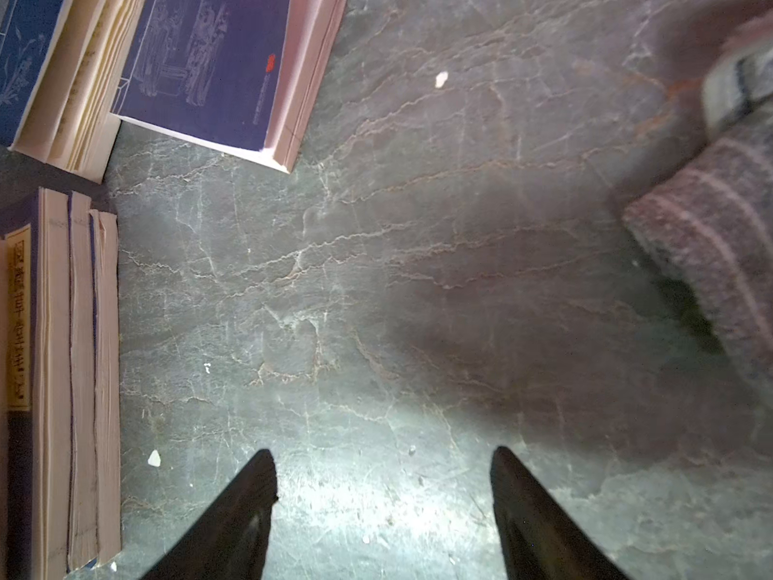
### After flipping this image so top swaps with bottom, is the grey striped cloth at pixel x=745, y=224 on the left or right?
right

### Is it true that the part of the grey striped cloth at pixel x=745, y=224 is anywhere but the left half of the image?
yes

